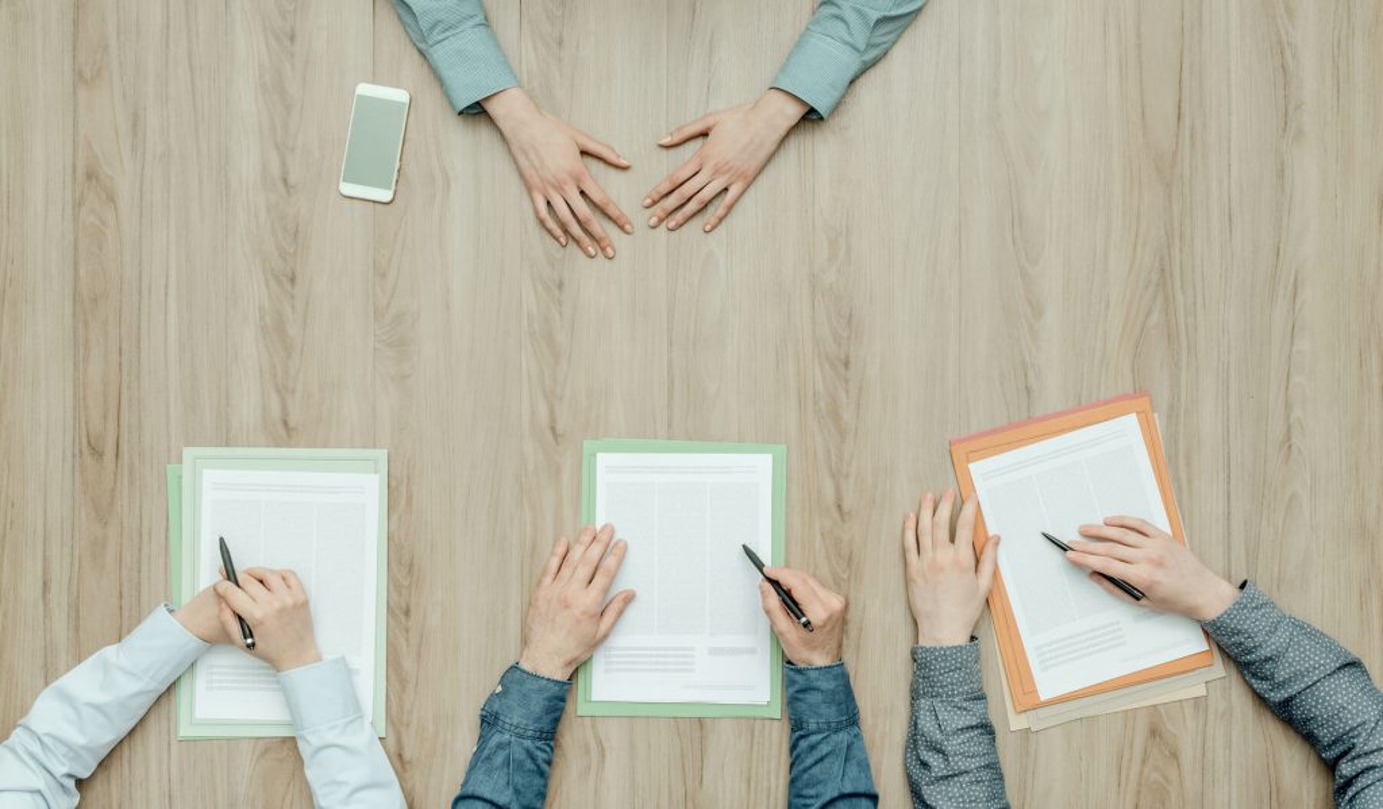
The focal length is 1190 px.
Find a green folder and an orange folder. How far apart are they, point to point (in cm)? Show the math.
Green folder: at (187, 561), depth ≈ 141.3 cm
Orange folder: at (998, 594), depth ≈ 141.5 cm
Difference in the image plane ≈ 96.3 cm
Depth difference = 141.5 - 141.3 = 0.2 cm
Total distance = sqrt(difference in the image plane^2 + depth difference^2) = sqrt(96.3^2 + 0.2^2) = 96.3 cm
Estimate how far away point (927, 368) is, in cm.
142.6
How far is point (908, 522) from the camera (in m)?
1.42
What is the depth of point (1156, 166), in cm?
143.3
